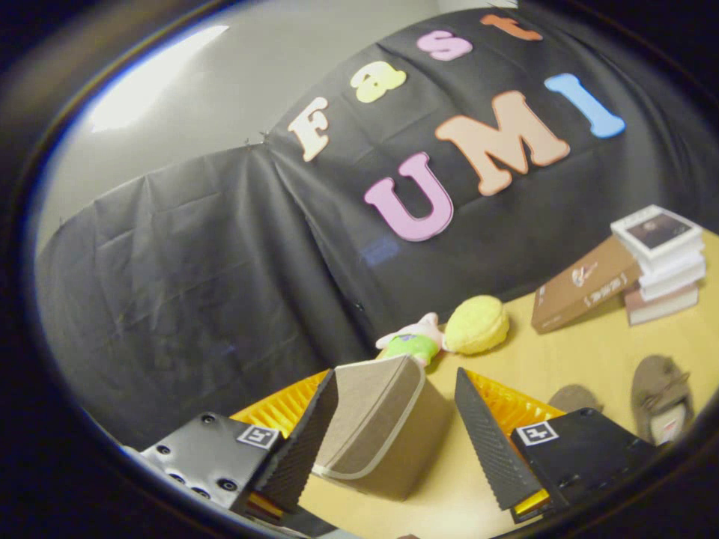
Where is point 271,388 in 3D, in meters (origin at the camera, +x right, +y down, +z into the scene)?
(-0.350, 0.499, 0.781)

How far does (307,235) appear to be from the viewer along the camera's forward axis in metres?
1.08

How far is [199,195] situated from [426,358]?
1199 mm

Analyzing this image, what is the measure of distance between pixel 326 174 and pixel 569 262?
3.446 feet

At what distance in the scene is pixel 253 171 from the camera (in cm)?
111.4

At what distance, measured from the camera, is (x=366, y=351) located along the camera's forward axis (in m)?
1.01

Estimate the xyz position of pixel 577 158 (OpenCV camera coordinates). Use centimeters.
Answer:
(62.1, -40.3, 43.9)

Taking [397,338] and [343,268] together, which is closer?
[397,338]

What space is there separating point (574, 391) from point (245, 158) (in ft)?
5.27

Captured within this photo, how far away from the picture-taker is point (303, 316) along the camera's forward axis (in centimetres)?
98.9

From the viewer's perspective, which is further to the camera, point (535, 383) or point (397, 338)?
point (397, 338)

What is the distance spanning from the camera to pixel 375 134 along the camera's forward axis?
830 mm

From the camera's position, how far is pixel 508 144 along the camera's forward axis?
1.853 ft

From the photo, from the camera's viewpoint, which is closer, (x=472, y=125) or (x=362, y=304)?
(x=472, y=125)

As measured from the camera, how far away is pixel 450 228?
801mm

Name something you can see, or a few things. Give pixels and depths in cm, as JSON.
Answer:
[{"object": "yellow table", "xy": [589, 352], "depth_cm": 26.1}, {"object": "yellow cushion", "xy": [477, 323], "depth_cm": 48.9}, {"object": "plush toy", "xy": [413, 340], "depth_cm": 58.5}, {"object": "black cloth wall", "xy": [216, 284], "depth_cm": 85.3}]

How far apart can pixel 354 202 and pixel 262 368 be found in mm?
842

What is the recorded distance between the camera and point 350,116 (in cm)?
85.8
